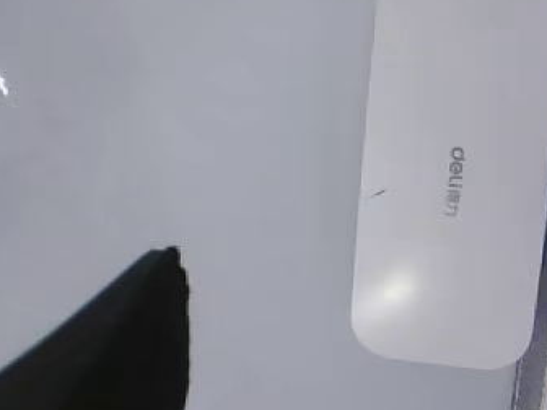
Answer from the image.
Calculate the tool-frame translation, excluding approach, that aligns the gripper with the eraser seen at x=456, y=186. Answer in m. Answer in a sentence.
It's 0.027 m to the right and 0.051 m down in the gripper's frame.
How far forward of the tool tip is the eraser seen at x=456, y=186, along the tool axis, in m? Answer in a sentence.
Along the gripper's pointing direction, the eraser seen at x=456, y=186 lies ahead of the fingertips by 0.129 m.
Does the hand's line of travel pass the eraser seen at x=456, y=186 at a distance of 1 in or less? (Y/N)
N.
